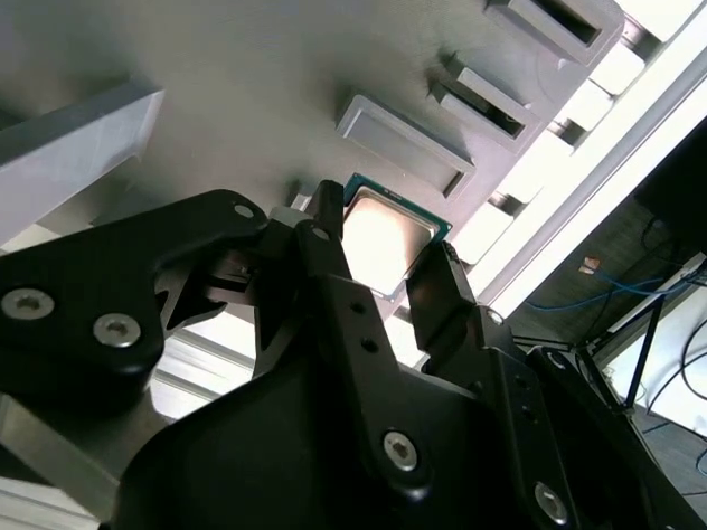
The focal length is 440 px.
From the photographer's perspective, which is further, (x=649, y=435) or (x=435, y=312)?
(x=649, y=435)

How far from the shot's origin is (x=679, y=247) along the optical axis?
1107mm

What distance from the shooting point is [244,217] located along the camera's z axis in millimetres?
105

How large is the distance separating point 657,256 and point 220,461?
1360 mm

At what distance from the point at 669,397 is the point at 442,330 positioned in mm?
1498

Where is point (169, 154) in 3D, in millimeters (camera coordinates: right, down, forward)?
(-80, -48, 191)

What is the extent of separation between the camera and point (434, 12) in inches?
6.29

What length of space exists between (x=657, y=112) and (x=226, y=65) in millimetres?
177

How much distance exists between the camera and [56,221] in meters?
0.212

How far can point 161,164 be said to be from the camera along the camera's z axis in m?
0.194

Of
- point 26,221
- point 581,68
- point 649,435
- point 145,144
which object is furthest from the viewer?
point 649,435

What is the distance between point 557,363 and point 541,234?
0.116 m

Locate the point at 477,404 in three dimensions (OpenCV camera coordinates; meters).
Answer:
(0.025, 0.028, 0.089)

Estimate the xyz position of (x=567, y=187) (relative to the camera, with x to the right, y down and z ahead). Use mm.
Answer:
(98, -36, 201)

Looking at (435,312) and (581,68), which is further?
(581,68)

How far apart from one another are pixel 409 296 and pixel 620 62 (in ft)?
0.414

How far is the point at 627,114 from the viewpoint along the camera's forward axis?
183 millimetres

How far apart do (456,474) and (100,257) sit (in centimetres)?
6.9

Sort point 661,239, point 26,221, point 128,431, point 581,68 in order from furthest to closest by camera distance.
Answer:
1. point 661,239
2. point 581,68
3. point 26,221
4. point 128,431

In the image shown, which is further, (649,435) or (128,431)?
(649,435)

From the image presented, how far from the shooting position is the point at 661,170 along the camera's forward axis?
1.029m

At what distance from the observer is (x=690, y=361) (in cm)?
119.7

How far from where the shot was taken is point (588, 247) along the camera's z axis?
1160 mm
